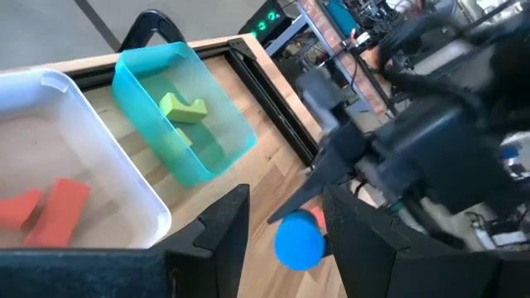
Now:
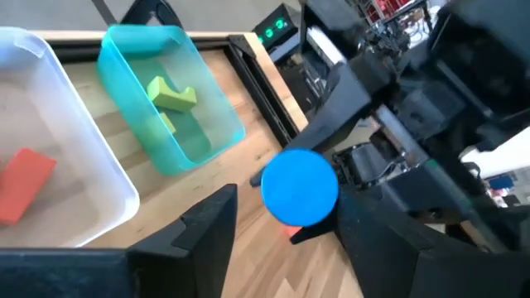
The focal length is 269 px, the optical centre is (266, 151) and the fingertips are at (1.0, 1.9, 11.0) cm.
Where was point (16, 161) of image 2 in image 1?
[55, 192]
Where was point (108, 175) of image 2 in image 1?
[138, 193]
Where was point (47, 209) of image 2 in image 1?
[88, 232]
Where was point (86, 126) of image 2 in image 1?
[112, 149]
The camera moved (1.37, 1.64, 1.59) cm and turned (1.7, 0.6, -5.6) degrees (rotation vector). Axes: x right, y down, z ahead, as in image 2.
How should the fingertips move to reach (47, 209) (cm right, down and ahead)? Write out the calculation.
Same point in image 1: (88, 232)
Lens distortion: small
Corrected for the turn = (88, 232) rotated by (-1.7, -0.6, 5.6) degrees = (75, 223)
Shift in x = 75 - 47 = 28 px
Pixels from centre = 75 - 266 = -191 px
Depth = (focal length × move right - pixels from centre × move ahead) / shift = (269 × 1.37 - (-191) × 1.59) / 28 = (368.53 - (-303.69)) / 28 = 672.22 / 28 = 24.0 cm
Right of the camera ≈ -19.9 cm
Down from the camera ≈ 5.3 cm
From the fingertips = (right, down, depth) - fingertips = (-19.9, 5.3, 24.0) - (1.0, 1.9, 11.0) = (-20.9, 3.4, 13.0) cm
Between the fingers? no
